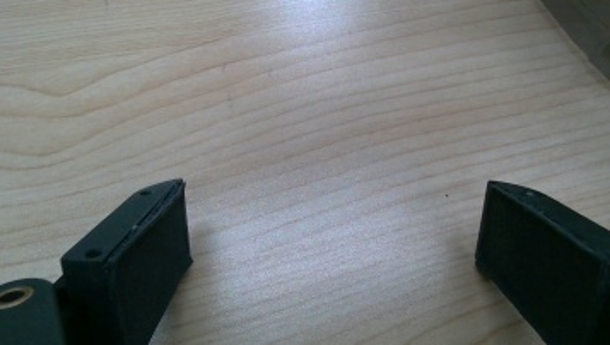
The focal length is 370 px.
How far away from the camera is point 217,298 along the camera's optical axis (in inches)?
3.77

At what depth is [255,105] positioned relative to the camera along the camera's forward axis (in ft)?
0.417

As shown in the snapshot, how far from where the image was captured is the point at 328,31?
14.5 cm

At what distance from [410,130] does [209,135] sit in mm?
66

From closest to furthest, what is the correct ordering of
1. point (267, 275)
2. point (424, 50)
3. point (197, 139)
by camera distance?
point (267, 275)
point (197, 139)
point (424, 50)

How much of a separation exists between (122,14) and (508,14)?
15.6cm

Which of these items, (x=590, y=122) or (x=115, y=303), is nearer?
(x=115, y=303)

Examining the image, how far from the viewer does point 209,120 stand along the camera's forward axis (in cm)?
12.3

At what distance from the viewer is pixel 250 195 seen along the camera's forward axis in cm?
11.0

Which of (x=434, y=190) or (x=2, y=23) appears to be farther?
(x=2, y=23)

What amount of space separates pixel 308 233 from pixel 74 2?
0.138 metres

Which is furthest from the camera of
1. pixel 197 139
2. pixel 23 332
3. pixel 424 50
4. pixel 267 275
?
pixel 424 50

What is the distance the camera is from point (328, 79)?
0.437 feet

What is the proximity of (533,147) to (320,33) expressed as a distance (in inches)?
3.38

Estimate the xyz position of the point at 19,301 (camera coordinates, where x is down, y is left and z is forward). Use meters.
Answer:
(0.021, 0.045, 0.057)

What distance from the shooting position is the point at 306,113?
0.412 feet

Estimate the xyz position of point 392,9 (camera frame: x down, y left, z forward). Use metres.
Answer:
(-0.066, -0.035, 0.152)

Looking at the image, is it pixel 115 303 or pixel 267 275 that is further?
pixel 267 275

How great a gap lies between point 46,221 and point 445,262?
113 millimetres

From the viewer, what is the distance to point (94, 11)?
150mm

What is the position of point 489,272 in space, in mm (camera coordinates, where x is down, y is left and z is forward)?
(26, -48, 96)

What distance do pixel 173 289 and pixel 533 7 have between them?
0.562ft

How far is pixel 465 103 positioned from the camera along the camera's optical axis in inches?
5.07
